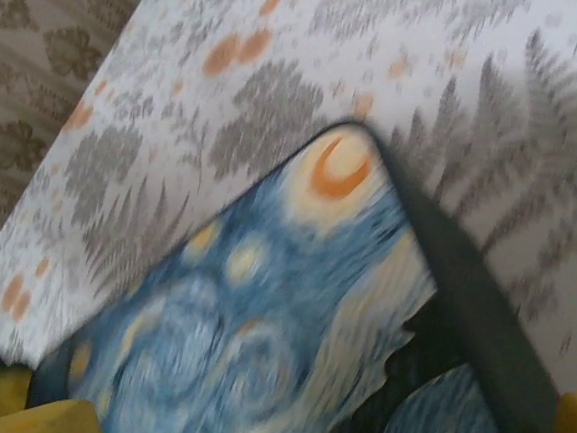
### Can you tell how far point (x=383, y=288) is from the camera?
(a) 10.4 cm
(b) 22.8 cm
a

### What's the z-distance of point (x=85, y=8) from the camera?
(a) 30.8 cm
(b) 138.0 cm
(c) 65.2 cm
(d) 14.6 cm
c

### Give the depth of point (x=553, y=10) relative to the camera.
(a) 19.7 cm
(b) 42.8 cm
a

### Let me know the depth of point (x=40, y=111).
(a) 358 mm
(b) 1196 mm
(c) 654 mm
c

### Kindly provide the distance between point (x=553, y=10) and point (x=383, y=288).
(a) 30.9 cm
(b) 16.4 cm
b

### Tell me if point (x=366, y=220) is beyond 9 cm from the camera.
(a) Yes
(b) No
a

